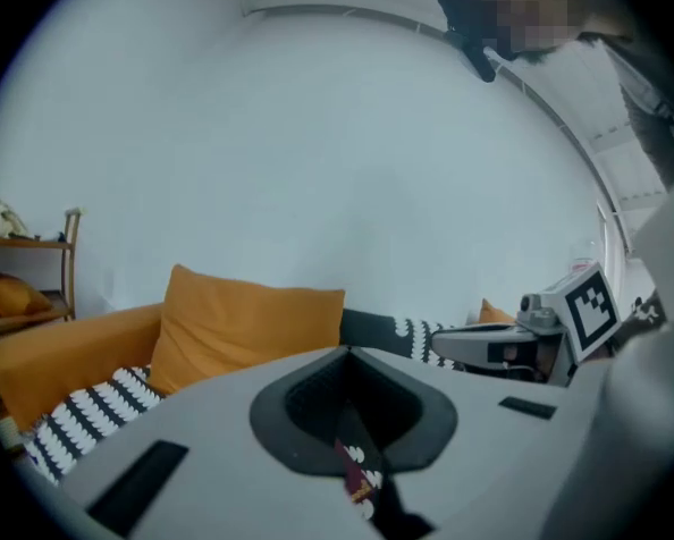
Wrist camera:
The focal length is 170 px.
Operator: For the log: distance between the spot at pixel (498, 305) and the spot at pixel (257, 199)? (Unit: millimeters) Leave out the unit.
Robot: 1135
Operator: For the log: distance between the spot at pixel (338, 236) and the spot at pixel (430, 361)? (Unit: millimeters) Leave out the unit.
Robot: 541
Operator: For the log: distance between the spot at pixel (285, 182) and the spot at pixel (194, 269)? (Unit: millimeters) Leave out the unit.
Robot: 503
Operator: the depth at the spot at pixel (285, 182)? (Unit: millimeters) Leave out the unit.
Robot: 586
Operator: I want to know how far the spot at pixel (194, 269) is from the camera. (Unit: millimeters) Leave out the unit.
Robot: 585
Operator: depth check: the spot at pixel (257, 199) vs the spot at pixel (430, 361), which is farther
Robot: spot at pixel (257, 199)
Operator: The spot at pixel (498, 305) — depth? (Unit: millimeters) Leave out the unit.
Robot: 600
